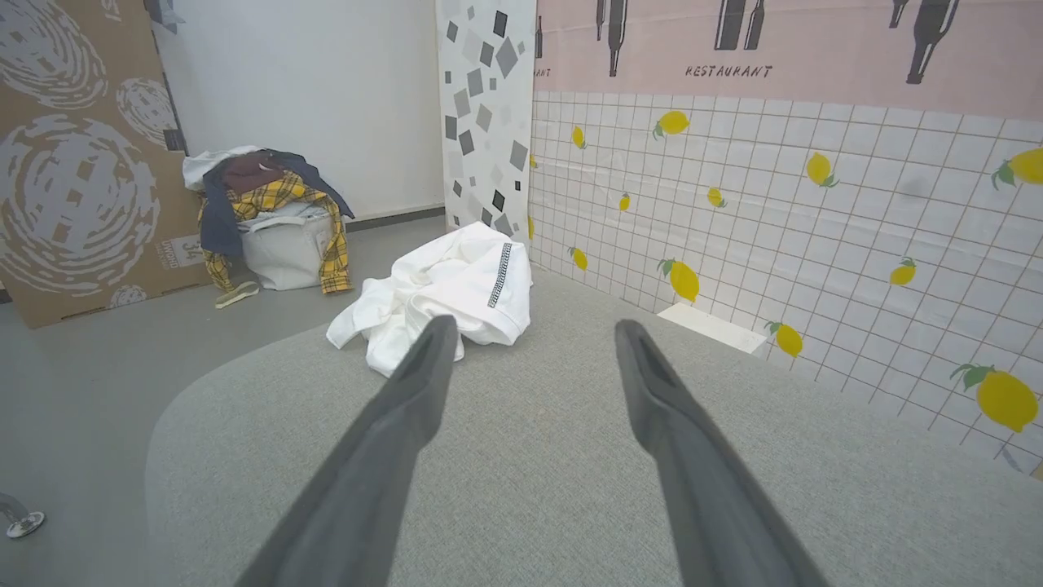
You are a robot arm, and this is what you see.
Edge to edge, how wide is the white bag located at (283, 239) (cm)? I'd put it at 26.0 centimeters.
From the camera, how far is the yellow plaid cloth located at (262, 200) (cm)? It's roughly 122.8 centimeters from the lens.
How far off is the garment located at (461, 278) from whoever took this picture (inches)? That's 16.0 inches.
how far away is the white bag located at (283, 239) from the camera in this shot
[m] Depth: 1.300 meters.
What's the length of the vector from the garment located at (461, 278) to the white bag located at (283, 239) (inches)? Just about 45.5 inches.
